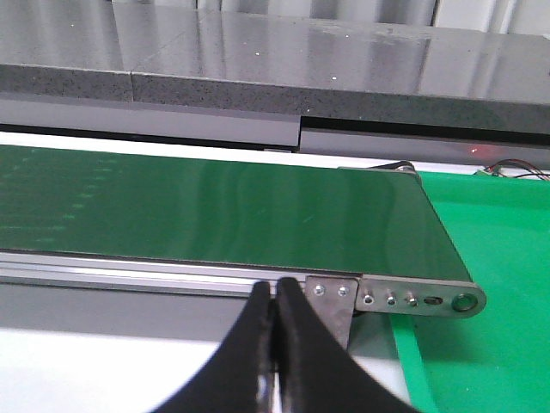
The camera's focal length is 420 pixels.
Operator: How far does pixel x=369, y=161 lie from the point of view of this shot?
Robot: Somewhere near 23.1 inches.
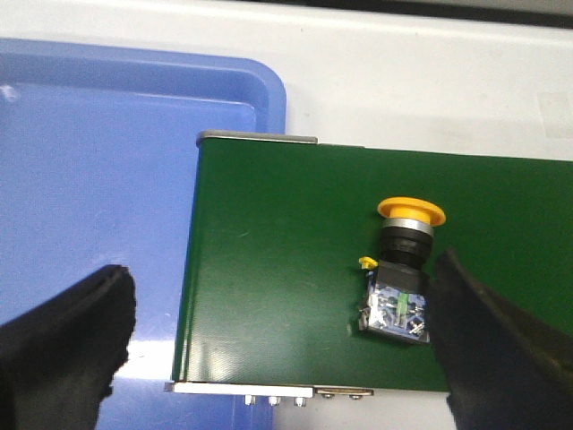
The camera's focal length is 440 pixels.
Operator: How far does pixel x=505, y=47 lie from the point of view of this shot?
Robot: Somewhere near 16.4 inches.
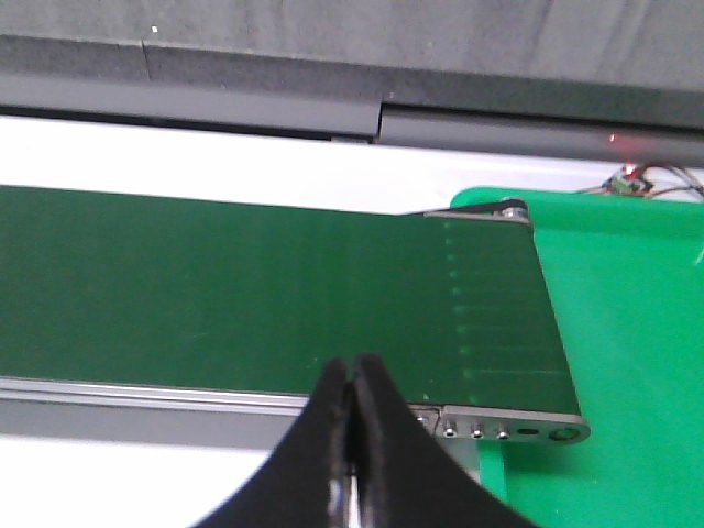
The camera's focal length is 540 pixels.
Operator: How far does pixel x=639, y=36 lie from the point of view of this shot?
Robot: Somewhere near 22.5 inches.
